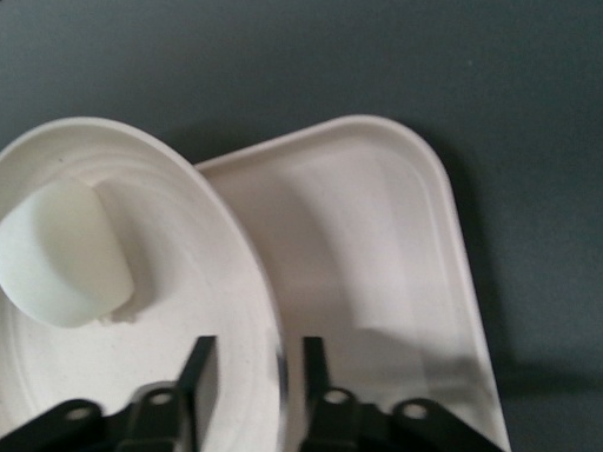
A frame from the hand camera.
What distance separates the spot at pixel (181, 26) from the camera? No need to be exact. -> Roughly 220 mm.
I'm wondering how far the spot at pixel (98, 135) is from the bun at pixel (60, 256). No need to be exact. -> 55 mm or so.
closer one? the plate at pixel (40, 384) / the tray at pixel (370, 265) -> It's the tray.
